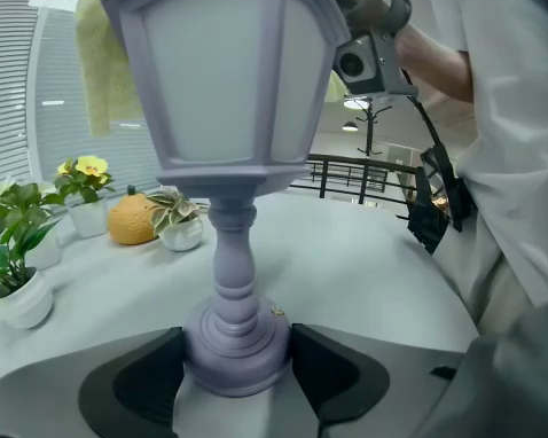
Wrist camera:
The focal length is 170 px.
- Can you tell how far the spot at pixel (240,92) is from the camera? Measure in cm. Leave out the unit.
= 3.4
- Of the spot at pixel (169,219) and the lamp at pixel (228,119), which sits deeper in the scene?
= spot at pixel (169,219)
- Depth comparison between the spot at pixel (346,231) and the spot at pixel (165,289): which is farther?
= spot at pixel (346,231)
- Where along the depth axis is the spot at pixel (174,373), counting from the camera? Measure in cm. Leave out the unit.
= 5.5
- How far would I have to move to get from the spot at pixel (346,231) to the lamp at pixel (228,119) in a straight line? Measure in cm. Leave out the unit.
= 32.4
